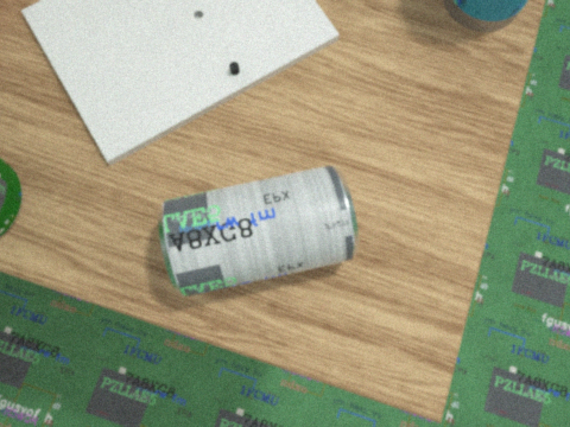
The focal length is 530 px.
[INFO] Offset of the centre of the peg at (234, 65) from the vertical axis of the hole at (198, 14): 6 centimeters
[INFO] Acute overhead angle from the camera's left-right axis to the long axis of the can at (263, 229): 13°
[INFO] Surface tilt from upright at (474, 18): 1°
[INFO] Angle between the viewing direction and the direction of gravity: 14°
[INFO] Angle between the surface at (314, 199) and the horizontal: 8°
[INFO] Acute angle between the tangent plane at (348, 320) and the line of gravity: 90°
